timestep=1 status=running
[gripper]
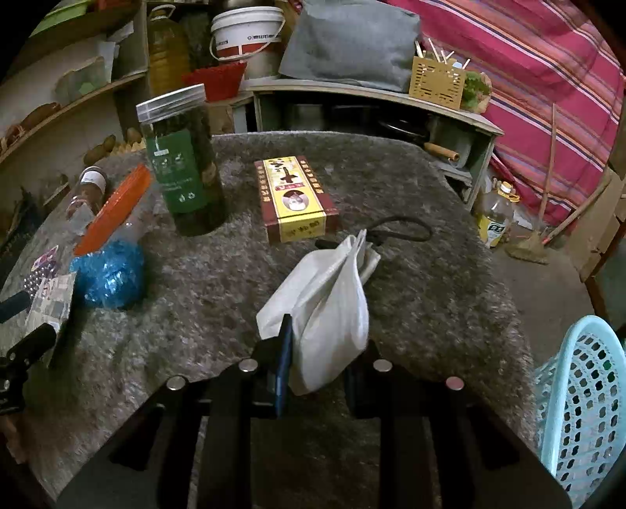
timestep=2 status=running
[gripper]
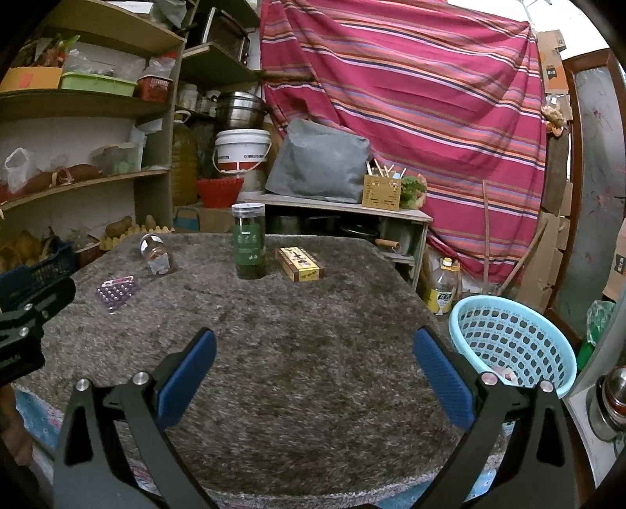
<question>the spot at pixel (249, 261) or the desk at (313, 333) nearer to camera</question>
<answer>The desk at (313, 333)</answer>
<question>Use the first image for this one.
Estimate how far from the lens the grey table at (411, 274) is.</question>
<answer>6.6 in</answer>
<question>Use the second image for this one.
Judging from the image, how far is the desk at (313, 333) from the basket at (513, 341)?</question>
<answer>15.6 in</answer>
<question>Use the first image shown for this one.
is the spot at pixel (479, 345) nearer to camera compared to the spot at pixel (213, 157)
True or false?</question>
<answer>True</answer>
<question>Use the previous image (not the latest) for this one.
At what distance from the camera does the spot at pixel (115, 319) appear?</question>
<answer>5.4 in</answer>
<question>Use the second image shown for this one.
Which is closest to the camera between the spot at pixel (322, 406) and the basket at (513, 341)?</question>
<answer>The spot at pixel (322, 406)</answer>
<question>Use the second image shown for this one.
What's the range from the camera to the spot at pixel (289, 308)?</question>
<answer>13.1 in</answer>
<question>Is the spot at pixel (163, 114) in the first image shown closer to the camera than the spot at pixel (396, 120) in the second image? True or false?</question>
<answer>True</answer>
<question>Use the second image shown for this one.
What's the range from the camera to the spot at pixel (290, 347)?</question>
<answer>10.1 in</answer>
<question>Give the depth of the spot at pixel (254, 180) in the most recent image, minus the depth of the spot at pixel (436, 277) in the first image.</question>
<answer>39.3 in</answer>
